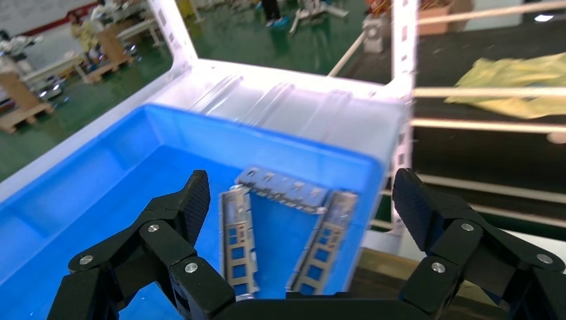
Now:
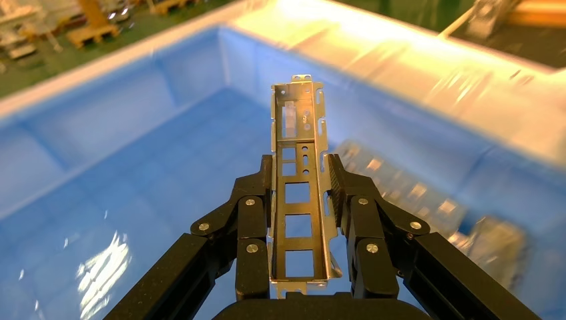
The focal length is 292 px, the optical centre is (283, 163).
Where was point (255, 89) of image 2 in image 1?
[182, 145]
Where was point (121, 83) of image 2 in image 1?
[78, 164]
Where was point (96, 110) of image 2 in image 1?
[63, 187]
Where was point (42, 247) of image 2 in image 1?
[40, 294]
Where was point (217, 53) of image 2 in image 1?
[147, 125]
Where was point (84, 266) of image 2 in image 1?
hidden
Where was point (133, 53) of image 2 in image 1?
[80, 137]
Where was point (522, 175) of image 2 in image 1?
[342, 162]
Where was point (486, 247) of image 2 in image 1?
[339, 210]
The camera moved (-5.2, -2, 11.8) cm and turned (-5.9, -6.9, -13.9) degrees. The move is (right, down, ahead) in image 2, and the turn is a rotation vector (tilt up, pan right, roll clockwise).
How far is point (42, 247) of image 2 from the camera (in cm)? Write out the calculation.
Match in image 1: (40, 294)
Lens distortion: small
Without the rotation = (40, 294) rotated by (5.9, 6.9, 13.9) degrees = (82, 200)
Parallax in y = 200 - 247 = -47 px
Pixels from centre = 200 - 163 = 37 px
Depth = (focal length * move down - pixels from centre * move ahead) / parallax = (292 * (-2) - 37 * 11.8) / (-47) = (-584 - 436.6) / (-47) = -1020.6 / (-47) = 21.7 cm
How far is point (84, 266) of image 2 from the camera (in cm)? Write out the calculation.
Match in image 1: hidden, so can't triangulate
Depth by eye ~ 20.9 cm
